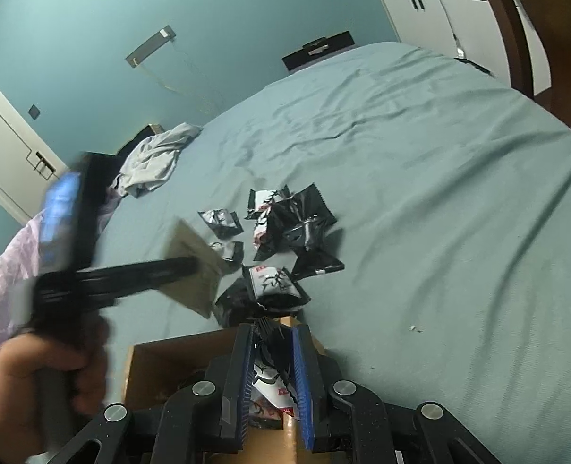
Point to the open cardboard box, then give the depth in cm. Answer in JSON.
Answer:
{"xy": [164, 354], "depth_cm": 25.4}

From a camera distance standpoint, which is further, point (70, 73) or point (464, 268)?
point (70, 73)

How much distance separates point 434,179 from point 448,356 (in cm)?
19.8

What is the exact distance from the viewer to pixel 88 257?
0.144 meters

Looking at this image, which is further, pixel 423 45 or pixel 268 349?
pixel 423 45

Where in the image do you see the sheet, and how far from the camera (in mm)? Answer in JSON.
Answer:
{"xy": [485, 232], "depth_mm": 233}

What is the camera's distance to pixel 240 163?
0.563 metres

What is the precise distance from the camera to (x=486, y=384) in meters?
0.156

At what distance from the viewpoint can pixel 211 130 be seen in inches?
33.33

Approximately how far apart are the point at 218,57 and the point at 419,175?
5.308 feet

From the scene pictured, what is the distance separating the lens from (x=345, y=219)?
33.5 cm

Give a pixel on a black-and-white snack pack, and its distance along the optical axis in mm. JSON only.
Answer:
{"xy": [270, 377], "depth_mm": 112}

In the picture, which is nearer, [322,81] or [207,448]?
[207,448]

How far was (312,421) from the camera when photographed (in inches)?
2.46

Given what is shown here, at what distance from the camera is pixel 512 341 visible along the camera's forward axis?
163mm

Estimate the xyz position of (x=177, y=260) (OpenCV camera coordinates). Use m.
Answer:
(-0.074, 0.019, 0.189)

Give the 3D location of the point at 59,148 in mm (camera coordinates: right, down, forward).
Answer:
(-1665, -679, 1628)

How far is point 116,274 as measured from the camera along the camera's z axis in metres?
0.147

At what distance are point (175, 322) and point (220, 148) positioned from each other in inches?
18.50

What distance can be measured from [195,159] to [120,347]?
512 mm
